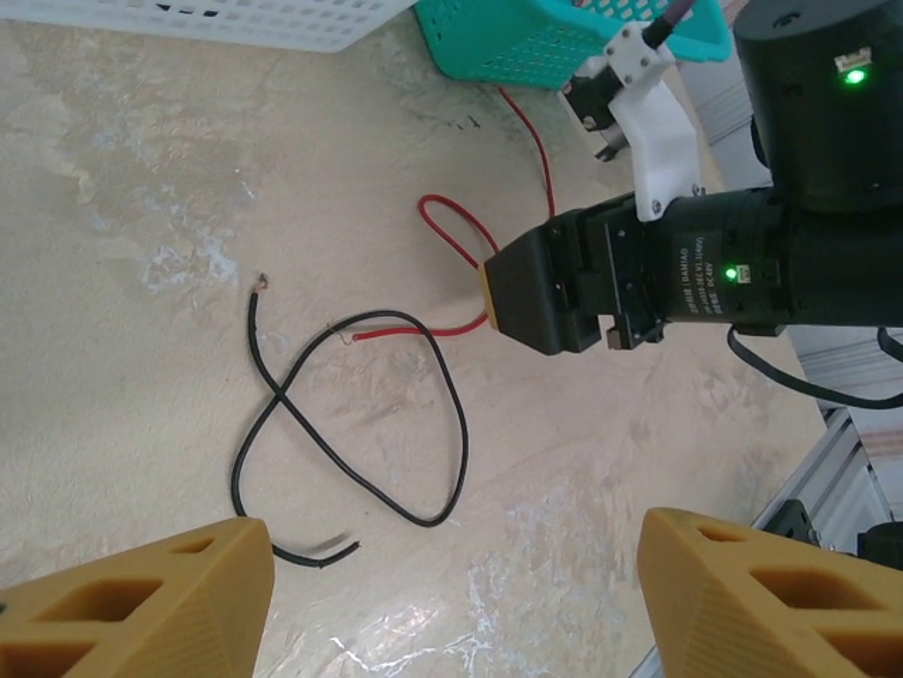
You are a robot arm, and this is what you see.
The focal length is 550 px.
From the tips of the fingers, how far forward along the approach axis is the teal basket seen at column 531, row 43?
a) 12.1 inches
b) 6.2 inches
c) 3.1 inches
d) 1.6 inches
a
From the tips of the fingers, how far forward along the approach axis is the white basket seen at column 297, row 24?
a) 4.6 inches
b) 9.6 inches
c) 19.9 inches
b
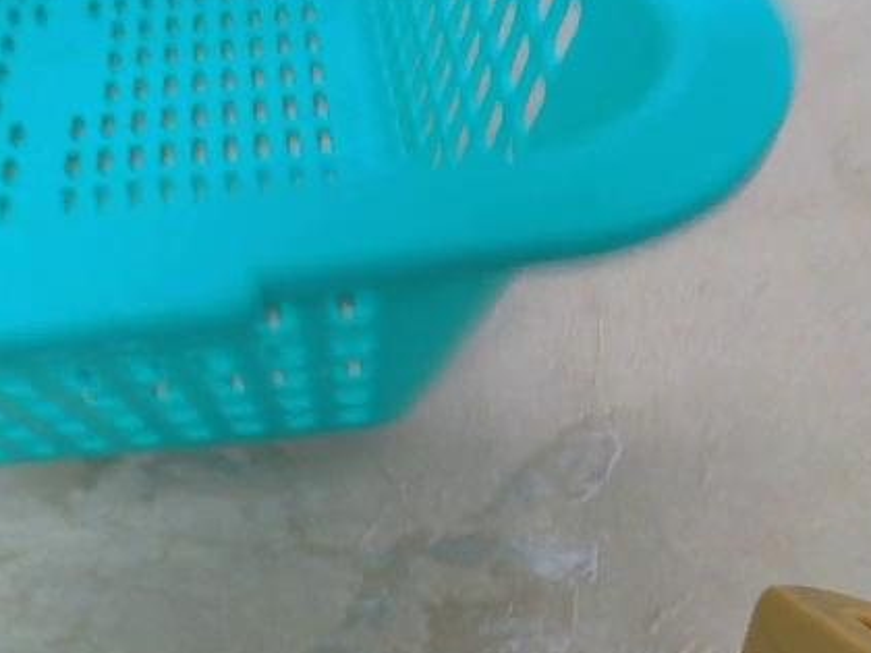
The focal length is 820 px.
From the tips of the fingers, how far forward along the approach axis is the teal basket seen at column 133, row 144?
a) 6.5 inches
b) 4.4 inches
a
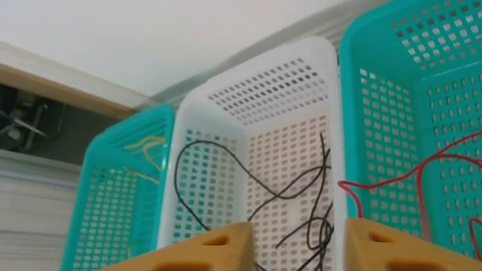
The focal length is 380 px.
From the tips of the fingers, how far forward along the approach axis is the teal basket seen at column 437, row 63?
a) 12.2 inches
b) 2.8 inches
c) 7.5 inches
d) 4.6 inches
a
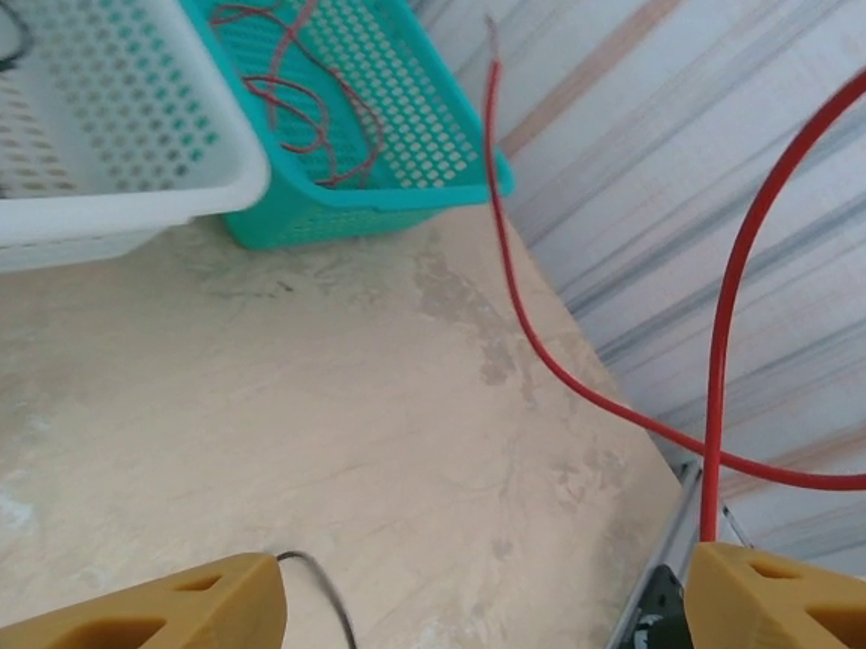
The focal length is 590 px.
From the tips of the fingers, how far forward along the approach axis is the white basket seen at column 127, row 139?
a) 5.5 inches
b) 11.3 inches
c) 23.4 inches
b
